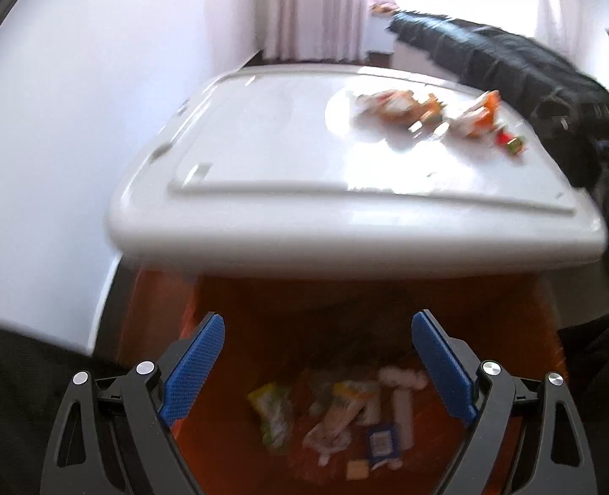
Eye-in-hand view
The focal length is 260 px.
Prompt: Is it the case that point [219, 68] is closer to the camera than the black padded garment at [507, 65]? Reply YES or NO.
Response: NO.

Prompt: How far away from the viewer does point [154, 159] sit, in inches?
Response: 10.1 in, roughly.

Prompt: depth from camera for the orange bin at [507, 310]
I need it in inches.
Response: Close to 9.3 in.

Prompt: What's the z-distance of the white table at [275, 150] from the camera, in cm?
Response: It's 25.5 cm away.

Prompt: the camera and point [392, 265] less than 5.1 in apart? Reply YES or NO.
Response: NO.

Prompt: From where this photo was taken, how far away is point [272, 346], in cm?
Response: About 38.8 cm from the camera.

